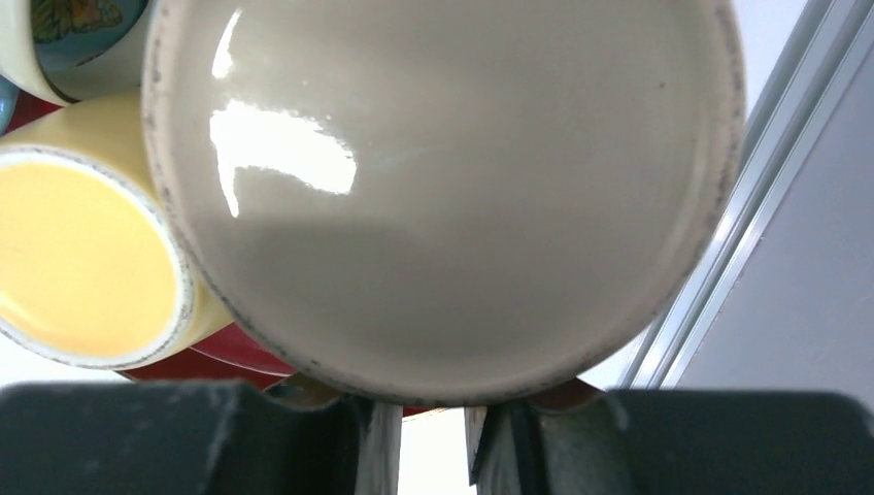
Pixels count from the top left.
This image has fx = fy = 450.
[request] Estimate the position of the blue butterfly cup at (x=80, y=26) with respect to the gripper's fingertips: three numbers x, y, z in cm, camera axes x right, y up, z backward.
[reply] (-10.9, 8.7, 1.3)
[request] Using camera axes x right, y up, z backward, what displacement in cm would take the gripper's fingertips to the mug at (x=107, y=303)?
[reply] (-7.7, 0.5, 4.4)
